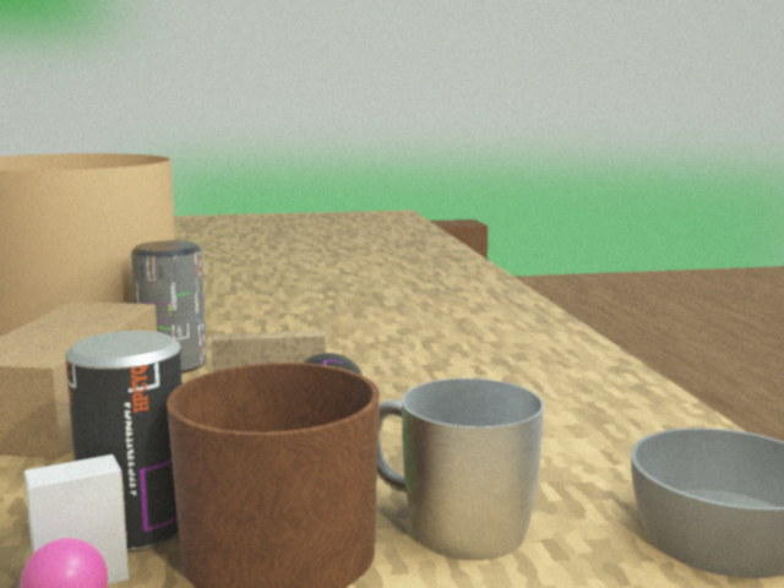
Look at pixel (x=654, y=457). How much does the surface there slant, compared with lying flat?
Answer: 80 deg
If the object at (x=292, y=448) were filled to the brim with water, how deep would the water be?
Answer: 92 millimeters
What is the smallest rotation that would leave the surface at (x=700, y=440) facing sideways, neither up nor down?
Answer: 6 deg
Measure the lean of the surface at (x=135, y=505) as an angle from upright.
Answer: 0 deg
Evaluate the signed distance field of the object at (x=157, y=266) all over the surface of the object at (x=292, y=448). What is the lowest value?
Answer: 296 millimeters
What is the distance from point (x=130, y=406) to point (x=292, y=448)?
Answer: 112 millimeters
